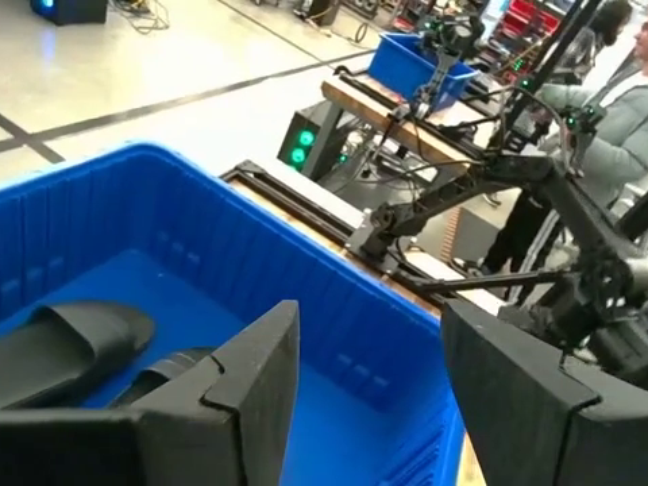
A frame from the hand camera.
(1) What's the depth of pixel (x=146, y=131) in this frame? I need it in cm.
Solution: 258.5 centimetres
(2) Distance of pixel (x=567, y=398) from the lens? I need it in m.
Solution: 0.059 metres
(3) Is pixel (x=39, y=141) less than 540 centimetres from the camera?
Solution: yes
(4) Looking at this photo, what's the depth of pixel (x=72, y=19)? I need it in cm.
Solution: 324.6 centimetres
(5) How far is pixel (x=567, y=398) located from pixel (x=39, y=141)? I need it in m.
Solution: 2.614 metres
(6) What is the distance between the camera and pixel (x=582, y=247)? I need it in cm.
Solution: 62.8 centimetres
